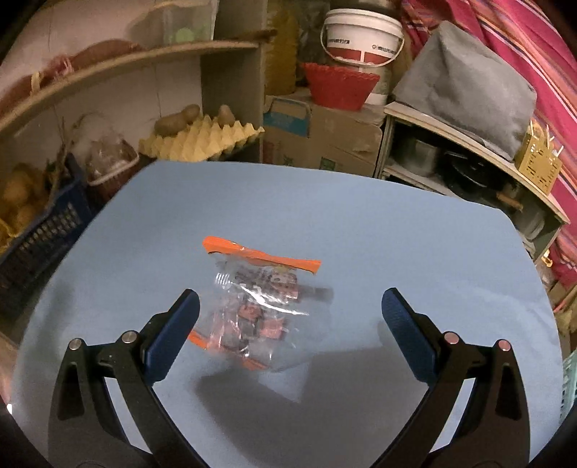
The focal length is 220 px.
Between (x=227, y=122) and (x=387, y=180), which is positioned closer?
(x=227, y=122)

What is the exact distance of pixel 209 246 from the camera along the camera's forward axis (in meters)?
0.16

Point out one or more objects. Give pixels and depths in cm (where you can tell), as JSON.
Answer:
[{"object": "egg tray", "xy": [202, 139], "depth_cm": 54.8}, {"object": "table stand cardboard boxes", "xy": [325, 137], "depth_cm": 55.9}, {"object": "white bucket", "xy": [361, 36]}, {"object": "blue table", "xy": [397, 234], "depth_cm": 23.8}]

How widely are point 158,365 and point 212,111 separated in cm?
79.7

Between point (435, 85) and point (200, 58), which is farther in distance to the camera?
point (200, 58)

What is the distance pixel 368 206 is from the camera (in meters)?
0.27

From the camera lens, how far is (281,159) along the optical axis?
2.219 ft

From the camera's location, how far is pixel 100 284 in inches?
6.72

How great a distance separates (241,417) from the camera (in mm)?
109

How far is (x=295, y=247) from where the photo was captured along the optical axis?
0.720 ft

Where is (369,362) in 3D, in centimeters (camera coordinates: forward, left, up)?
(14.1, -6.3, -10.2)

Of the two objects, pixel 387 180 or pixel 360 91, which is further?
pixel 387 180

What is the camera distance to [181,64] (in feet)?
1.70

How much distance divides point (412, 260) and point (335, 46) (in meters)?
0.79

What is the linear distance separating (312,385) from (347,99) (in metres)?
0.65

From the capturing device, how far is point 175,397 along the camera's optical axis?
4.41 inches

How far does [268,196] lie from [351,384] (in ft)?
0.73

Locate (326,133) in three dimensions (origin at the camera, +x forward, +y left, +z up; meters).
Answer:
(0.551, -0.104, 0.256)
